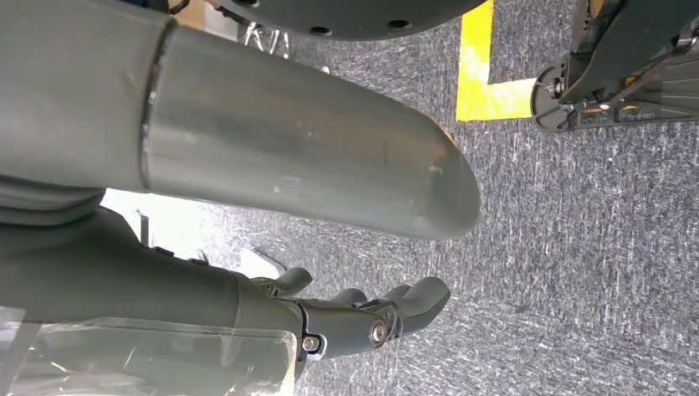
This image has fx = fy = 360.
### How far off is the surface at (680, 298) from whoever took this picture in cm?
44.3 centimetres

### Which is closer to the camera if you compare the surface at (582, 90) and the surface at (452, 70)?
the surface at (582, 90)

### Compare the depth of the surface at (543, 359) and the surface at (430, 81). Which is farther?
the surface at (430, 81)

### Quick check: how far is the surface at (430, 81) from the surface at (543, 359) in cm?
53.1 centimetres

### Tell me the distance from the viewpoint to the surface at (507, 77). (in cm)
59.9 centimetres

